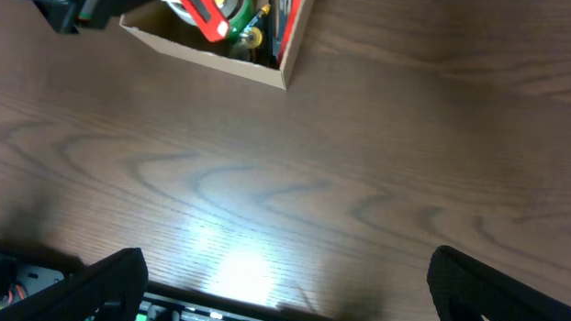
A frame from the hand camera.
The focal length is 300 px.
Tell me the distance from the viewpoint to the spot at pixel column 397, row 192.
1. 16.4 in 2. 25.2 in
1
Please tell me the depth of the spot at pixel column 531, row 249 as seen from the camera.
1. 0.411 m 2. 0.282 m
1
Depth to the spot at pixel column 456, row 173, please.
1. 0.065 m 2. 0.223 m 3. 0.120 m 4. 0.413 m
4
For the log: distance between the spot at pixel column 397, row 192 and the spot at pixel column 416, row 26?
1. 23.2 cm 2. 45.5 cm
1
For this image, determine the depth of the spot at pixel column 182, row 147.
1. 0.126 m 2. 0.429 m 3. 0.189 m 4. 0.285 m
2
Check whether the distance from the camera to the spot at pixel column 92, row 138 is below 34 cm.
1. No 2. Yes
1
